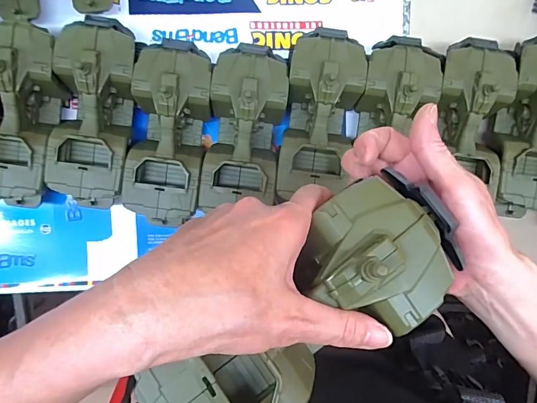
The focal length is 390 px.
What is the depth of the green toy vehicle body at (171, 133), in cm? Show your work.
Edge pixels: (176, 40), (159, 225)
Actual size: about 20.4 cm
Apparent size = sqrt((176 - 159)^2 + (225 - 40)^2) = 186 px
Depth = focal length * actual size / apparent size = 390 * 20.4 / 186 = 42.8 cm
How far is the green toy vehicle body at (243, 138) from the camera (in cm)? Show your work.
Edge pixels: (254, 44), (236, 201)
Actual size: about 17.4 cm
Apparent size = sqrt((254 - 236)^2 + (201 - 44)^2) = 158 px
Depth = focal length * actual size / apparent size = 390 * 17.4 / 158 = 42.9 cm
